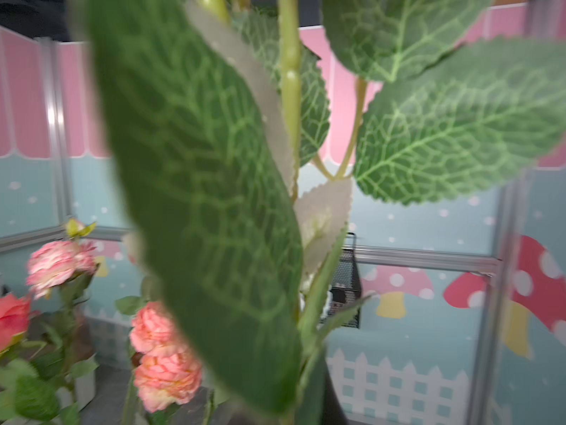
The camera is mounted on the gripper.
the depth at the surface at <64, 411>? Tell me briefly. About 29.4 cm from the camera.
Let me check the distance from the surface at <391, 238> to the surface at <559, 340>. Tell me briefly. Approximately 31.3 cm.
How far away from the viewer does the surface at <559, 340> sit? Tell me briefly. Approximately 42.3 cm.
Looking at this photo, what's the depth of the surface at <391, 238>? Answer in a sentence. The camera is 59.9 cm from the surface at <391, 238>.
